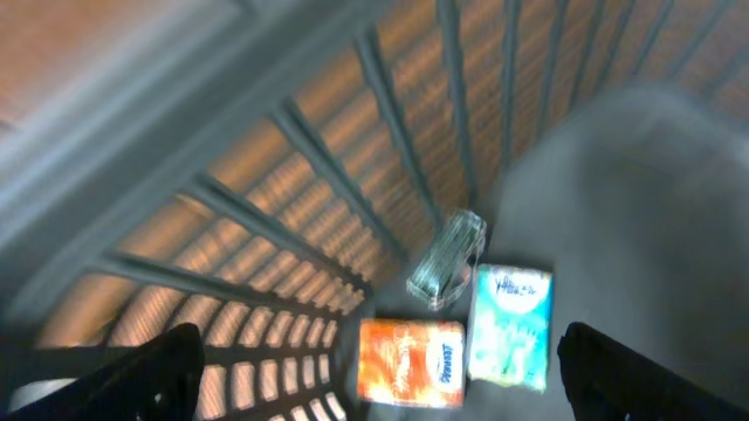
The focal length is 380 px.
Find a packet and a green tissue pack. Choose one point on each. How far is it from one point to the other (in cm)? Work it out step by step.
Packet: at (410, 350), depth ≈ 26.1 cm
Green tissue pack: at (510, 311), depth ≈ 25.0 cm
Difference in the image plane ≈ 7.2 cm
Depth difference = 26.1 − 25.0 = 1.1 cm
Total distance = √(difference in the image plane² + depth difference²) = √(7.2² + 1.1²) = 7.3 cm
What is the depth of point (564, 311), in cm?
27.1
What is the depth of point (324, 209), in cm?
17.5
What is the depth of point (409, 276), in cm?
29.1
